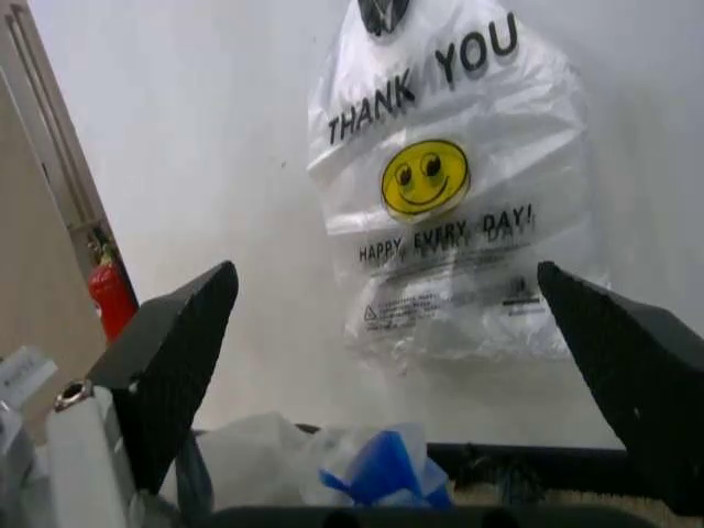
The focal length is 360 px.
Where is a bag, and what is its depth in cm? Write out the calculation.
Pixel: (448, 167)
Edge pixels: (314, 180), (588, 176)
Size in pixels = √((588 − 314)² + (180 − 176)²) = 274 px
Real size ≈ 32.3 cm
Distance from the camera = focal length × real size / size in pixels = 360 × 32.3 / 274 = 42.4 cm
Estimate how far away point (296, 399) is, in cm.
70.4
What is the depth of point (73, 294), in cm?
219.7
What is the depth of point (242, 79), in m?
0.566
